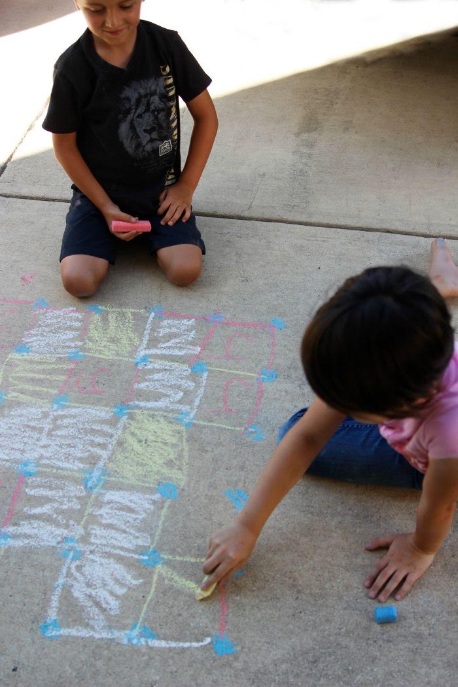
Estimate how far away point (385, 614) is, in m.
1.508
